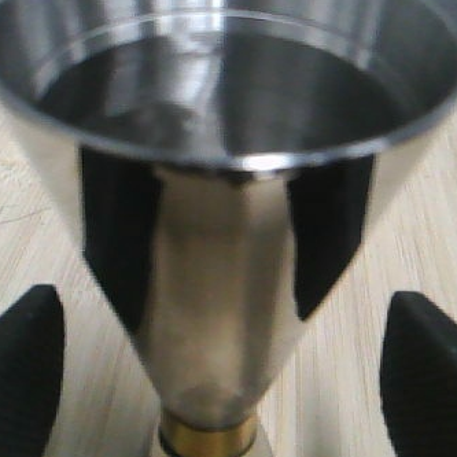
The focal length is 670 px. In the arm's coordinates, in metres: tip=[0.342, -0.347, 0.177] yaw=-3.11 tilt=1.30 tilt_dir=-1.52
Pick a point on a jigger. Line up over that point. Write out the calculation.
Jigger: at (223, 104)
Spot straight below the gripper: (226, 335)
Offset right in the picture: about -0.001 m
Offset up in the picture: about -0.002 m
Picture right, in the arm's axes = (cos(yaw), sin(yaw)) = (cos(-3.11), sin(-3.11)) = (-1.000, -0.032)
Picture up, in the arm's axes = (-sin(yaw), cos(yaw)) = (0.032, -1.000)
Move = offset right * picture right + offset up * picture up = -0.001 * (-1.000, -0.032) + (-0.002) * (0.032, -1.000) = (0.001, 0.002) m
Target = tip + move = (0.342, -0.347) + (0.001, 0.002) = (0.343, -0.345) m
Length of the move = sqrt(0.001^2 + 0.002^2) = 0.002 m
Lined up before moving (within 0.02 m)? 0.002 < 0.02, so yes
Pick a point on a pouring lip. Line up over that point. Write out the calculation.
Pouring lip: at (275, 162)
Spot straight below the gripper: (226, 335)
Offset right in the picture: about 0.004 m
Offset up in the picture: about -0.032 m (measured in the arm's xy plane; from this camera angle, the point appears above the landing spot)
Picture right, in the arm's axes = (cos(yaw), sin(yaw)) = (cos(-3.11), sin(-3.11)) = (-1.000, -0.032)
Picture up, in the arm's axes = (-sin(yaw), cos(yaw)) = (0.032, -1.000)
Move = offset right * picture right + offset up * picture up = 0.004 * (-1.000, -0.032) + (-0.032) * (0.032, -1.000) = (-0.005, 0.032) m
Target = tip + move = (0.342, -0.347) + (-0.005, 0.032) = (0.337, -0.315) m
Length of the move = sqrt((-0.005)^2 + 0.032^2) = 0.032 m
Lined up before moving (within 0.02 m)? 0.032 >= 0.02, so no
